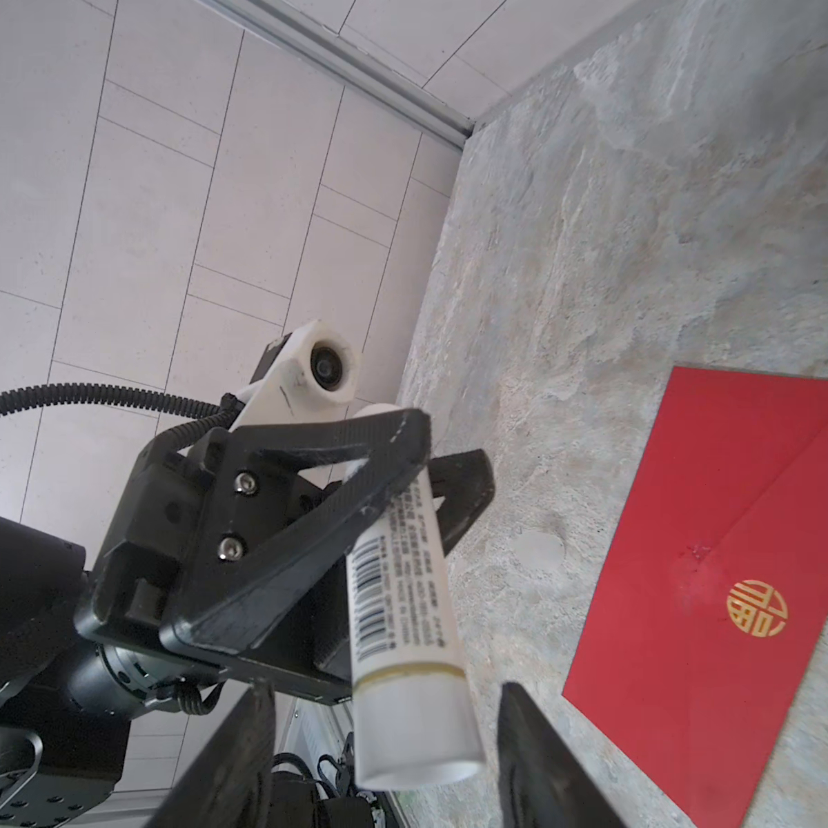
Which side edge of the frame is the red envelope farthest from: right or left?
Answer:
Left.
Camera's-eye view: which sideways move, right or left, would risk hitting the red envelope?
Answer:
Right.
